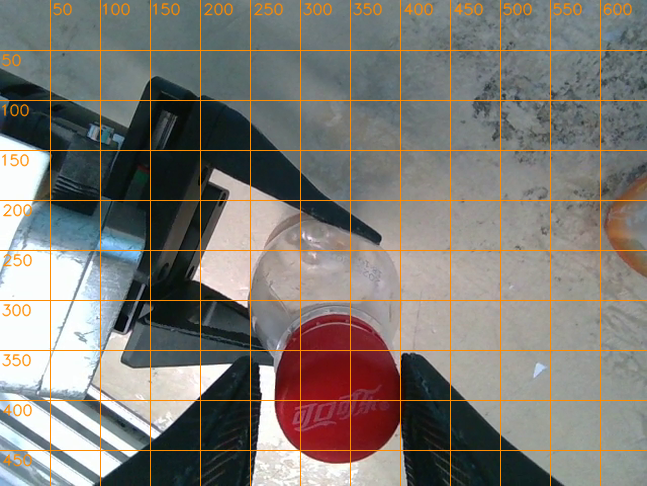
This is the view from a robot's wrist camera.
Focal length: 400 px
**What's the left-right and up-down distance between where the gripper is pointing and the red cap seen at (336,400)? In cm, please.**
right by 0.2 cm, down by 0.5 cm

